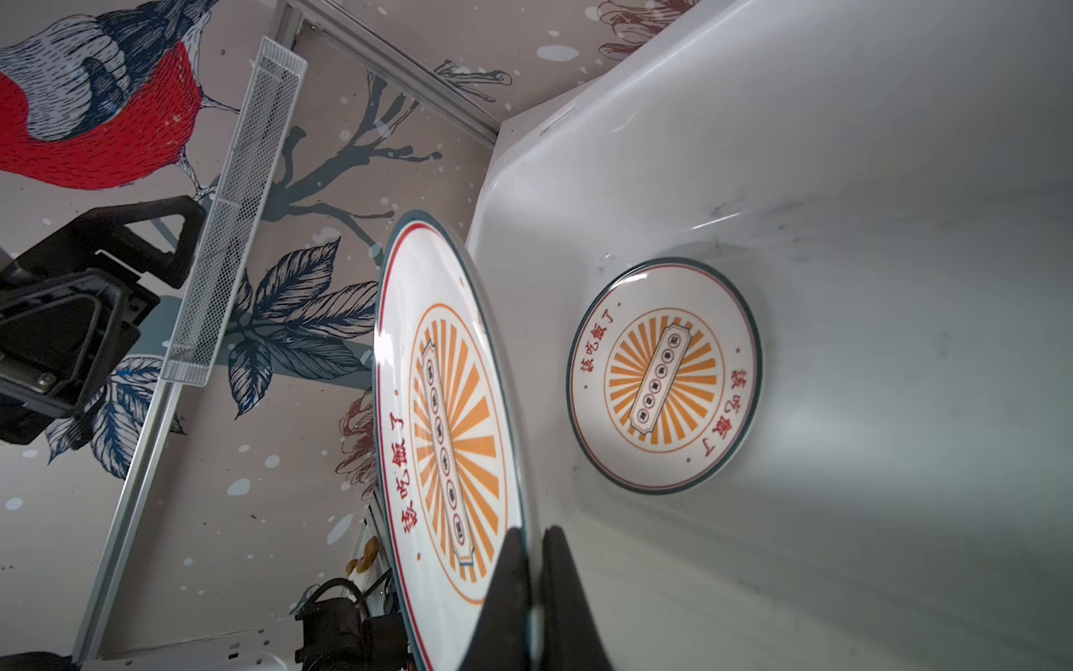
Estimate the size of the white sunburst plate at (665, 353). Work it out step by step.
Actual size ≈ 17.2 cm
Opposite edges: (651, 493), (677, 258)
Size in the image = √((677 - 651)² + (493 - 258)²) = 236 px
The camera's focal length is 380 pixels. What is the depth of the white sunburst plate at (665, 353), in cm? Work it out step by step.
Depth = focal length · actual size / size in the image = 380 · 17.2 / 236 = 27.7 cm
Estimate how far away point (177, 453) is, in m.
0.609
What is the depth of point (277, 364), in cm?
66.0
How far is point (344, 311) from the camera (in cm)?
70.2
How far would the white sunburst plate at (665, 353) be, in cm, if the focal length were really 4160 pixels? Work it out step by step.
Depth = focal length · actual size / size in the image = 4160 · 17.2 / 236 = 303.2 cm
